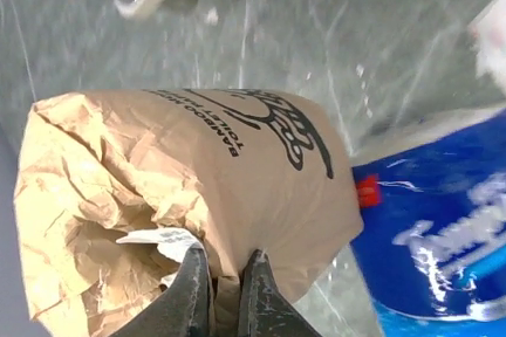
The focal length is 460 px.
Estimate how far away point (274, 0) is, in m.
0.34
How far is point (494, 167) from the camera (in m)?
0.20
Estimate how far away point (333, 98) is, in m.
0.33
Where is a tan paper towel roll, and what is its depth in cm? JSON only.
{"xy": [175, 171], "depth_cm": 12.6}
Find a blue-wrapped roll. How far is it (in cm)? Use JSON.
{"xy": [466, 254], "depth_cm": 20.5}
